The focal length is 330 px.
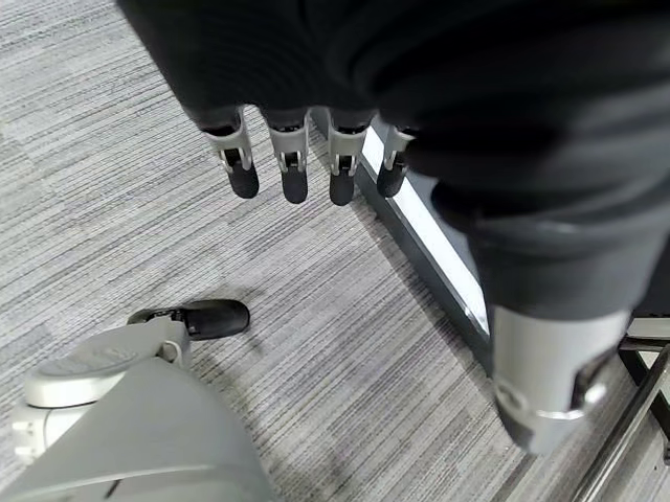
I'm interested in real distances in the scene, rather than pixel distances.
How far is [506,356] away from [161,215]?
62.5 cm

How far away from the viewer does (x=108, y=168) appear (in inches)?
22.17

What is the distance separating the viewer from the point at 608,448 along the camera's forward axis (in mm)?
596

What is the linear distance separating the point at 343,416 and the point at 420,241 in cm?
36.3

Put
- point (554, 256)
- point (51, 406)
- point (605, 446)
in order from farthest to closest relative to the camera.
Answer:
point (605, 446), point (51, 406), point (554, 256)

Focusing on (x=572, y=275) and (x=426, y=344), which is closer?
(x=572, y=275)

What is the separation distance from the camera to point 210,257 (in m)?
0.594

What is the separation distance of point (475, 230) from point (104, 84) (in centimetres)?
75.6

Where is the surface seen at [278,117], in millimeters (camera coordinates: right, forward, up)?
(-23, 121, 56)

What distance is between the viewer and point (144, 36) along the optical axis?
0.201 ft

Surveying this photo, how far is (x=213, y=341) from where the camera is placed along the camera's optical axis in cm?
57.6

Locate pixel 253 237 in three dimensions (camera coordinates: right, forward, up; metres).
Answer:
(-0.167, 0.622, 0.060)

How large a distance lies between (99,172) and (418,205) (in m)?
0.546

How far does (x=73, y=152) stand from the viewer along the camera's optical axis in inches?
21.64

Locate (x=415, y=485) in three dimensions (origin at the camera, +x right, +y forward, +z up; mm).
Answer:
(146, 657, -432)

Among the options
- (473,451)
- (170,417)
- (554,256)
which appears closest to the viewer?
(554,256)

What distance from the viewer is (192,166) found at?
60.5cm

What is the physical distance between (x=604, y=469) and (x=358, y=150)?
29.32 inches

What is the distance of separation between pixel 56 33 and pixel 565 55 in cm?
83.8

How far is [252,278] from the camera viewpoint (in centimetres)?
61.1

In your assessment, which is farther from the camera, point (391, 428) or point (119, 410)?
point (391, 428)

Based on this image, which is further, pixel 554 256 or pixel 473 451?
pixel 473 451

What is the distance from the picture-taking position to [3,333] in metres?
0.487
